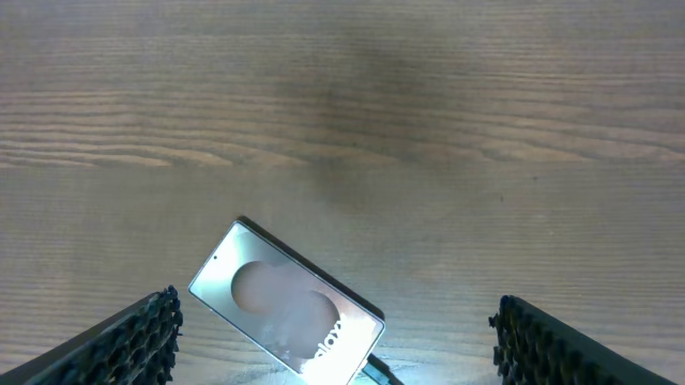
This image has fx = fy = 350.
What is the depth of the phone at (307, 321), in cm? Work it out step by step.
Physical size: about 16.2 cm
Edges: (212, 253), (365, 362)
Size in the image = sqrt((365 - 212)^2 + (362 - 253)^2) = 188 px
Distance = focal length * physical size / size in the image = 350 * 16.2 / 188 = 30.2 cm
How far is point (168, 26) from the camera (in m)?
0.366
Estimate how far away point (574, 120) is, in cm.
33.6
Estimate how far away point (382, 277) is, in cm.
31.2
